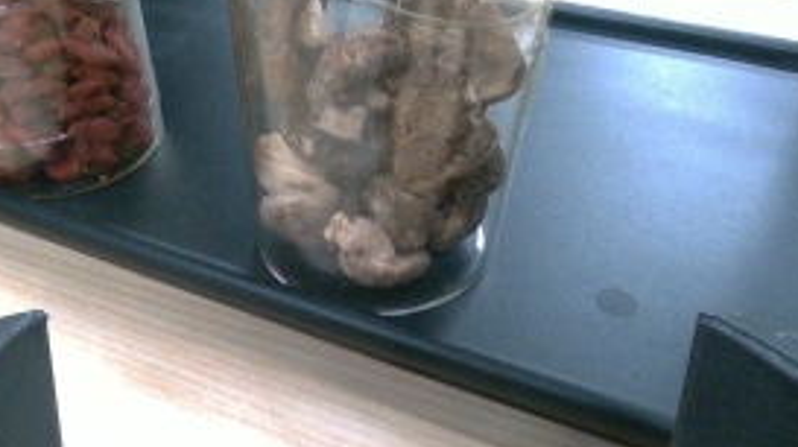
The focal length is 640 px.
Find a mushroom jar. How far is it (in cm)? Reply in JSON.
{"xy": [387, 30], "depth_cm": 11.6}
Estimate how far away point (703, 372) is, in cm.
8.5
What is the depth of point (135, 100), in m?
0.19
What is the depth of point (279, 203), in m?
0.15
